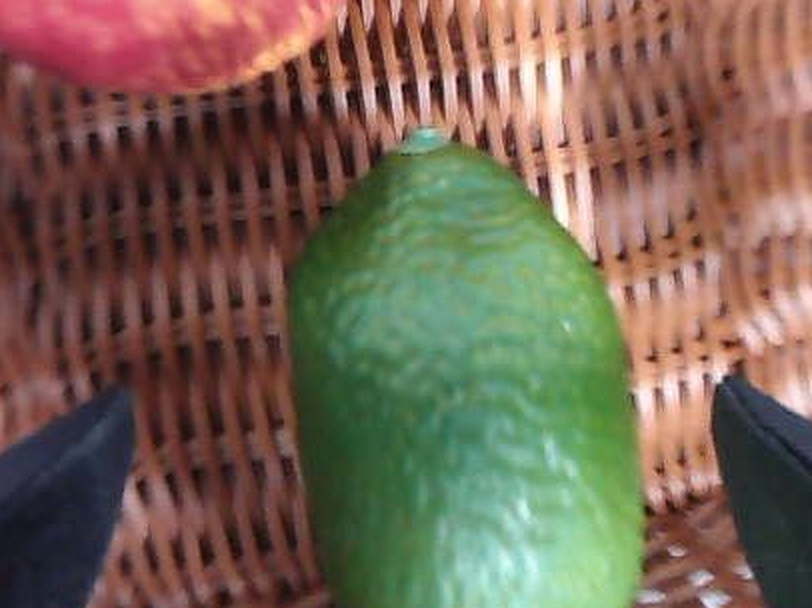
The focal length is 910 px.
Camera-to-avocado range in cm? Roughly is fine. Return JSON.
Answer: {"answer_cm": 12}
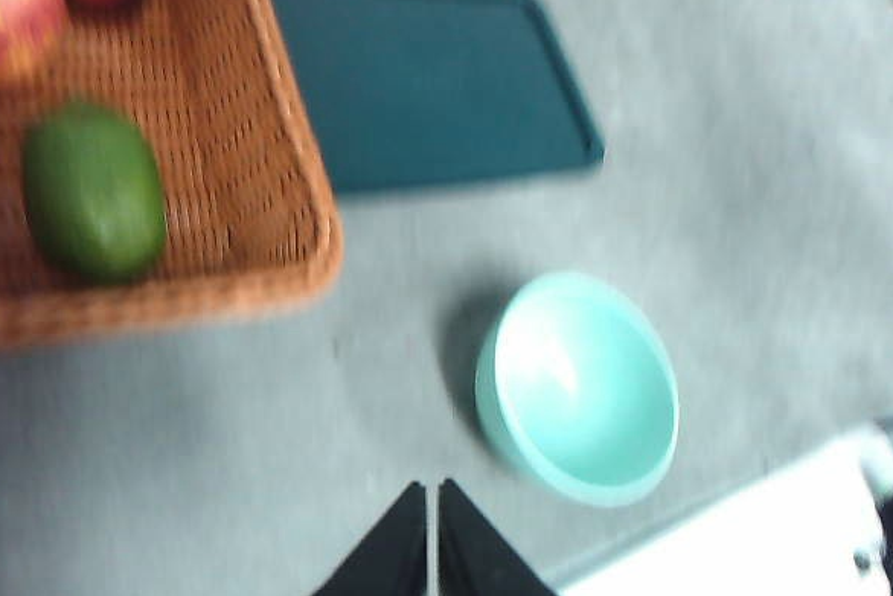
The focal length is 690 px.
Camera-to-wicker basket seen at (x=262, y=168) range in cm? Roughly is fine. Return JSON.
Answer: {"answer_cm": 33}
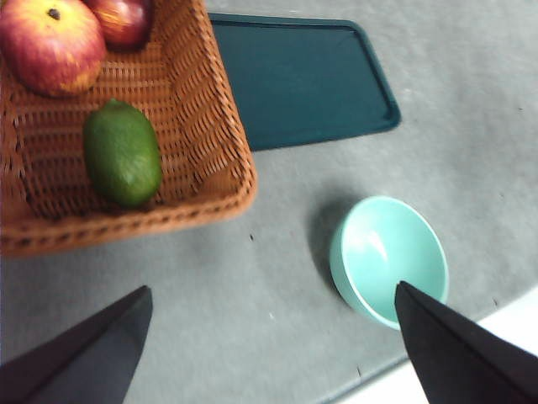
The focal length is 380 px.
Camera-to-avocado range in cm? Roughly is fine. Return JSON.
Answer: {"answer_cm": 27}
